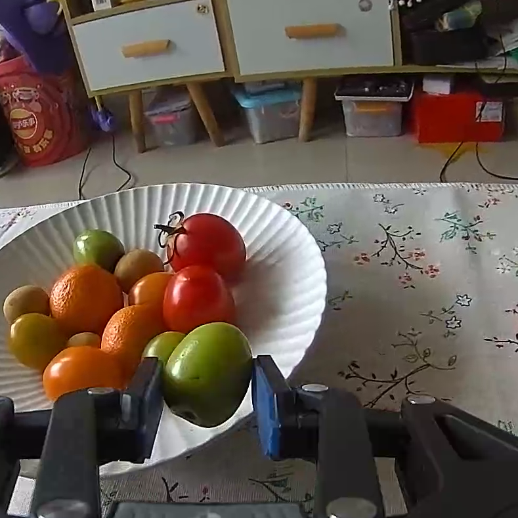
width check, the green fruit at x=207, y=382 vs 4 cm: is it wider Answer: no
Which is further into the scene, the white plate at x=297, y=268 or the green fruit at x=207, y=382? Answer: the white plate
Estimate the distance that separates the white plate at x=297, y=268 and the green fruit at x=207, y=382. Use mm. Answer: 119 mm
